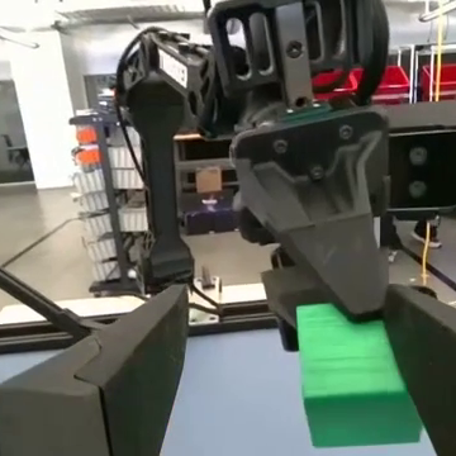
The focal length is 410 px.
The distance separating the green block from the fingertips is 32 millimeters.
